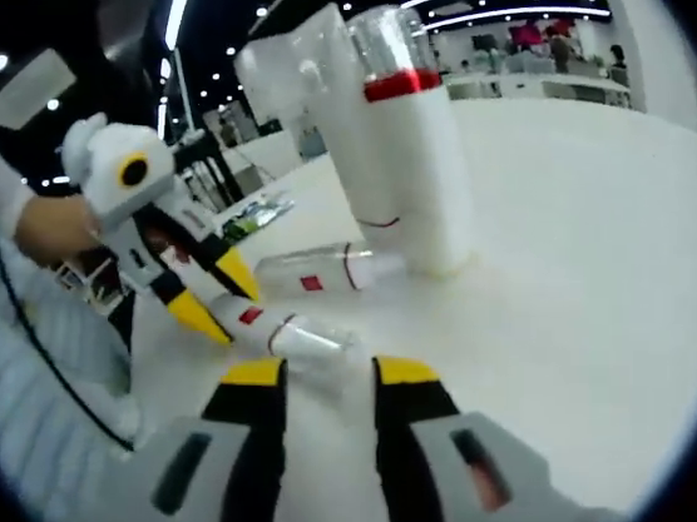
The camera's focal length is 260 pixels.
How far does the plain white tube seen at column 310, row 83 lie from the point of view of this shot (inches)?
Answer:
~5.4 inches
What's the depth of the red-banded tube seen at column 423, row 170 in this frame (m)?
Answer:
~0.132 meters
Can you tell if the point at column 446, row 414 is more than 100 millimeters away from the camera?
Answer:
no
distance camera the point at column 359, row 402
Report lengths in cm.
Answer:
~12.3 centimeters
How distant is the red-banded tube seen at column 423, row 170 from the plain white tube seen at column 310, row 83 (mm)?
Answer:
~91 millimeters
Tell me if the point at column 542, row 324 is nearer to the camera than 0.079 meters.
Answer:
no
